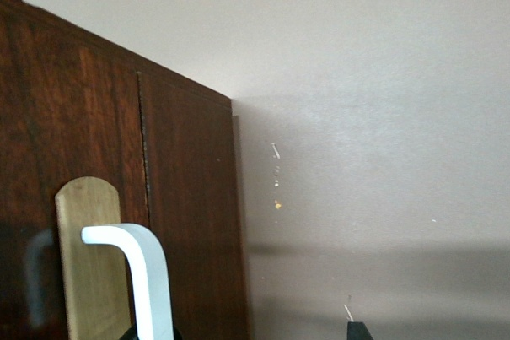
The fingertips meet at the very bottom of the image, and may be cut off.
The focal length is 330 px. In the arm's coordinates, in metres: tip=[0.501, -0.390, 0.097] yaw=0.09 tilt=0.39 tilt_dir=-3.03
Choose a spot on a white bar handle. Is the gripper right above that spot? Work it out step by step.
White bar handle: at (137, 242)
Spot straight below the gripper: (311, 270)
Offset right in the picture ≈ -0.026 m
Offset up in the picture ≈ 0.052 m
Picture right, in the arm's axes = (cos(yaw), sin(yaw)) = (cos(0.09), sin(0.09)) = (0.996, 0.090)
Picture up, in the arm's axes = (-sin(yaw), cos(yaw)) = (-0.090, 0.996)
Move = offset right × picture right + offset up × picture up = -0.026 × (0.996, 0.090) + 0.052 × (-0.090, 0.996) = (-0.031, 0.049) m
Goal = tip + move = (0.501, -0.390) + (-0.031, 0.049) = (0.470, -0.341) m
Length of the move = √((-0.031)² + 0.049²) = 0.058 m
Lined up (within 0.02 m)? 0.058 ≥ 0.02, so no
